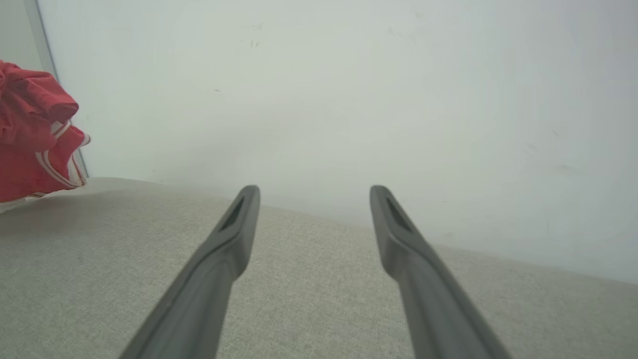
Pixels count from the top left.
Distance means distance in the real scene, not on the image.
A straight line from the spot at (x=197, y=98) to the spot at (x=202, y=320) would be 0.667 m long.
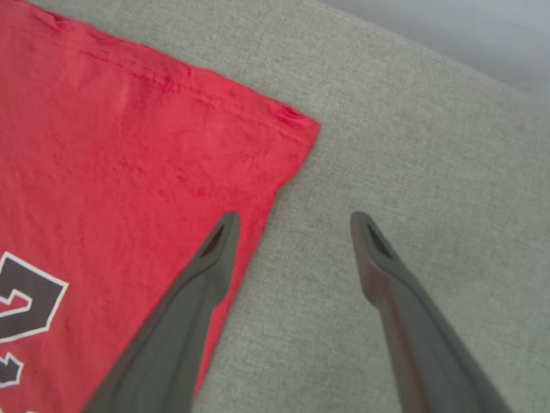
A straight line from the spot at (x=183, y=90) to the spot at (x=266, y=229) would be 0.101 m long.
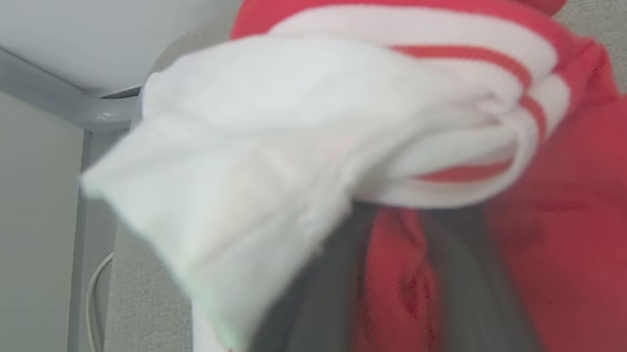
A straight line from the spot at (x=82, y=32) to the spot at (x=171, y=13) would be 0.134 m long.
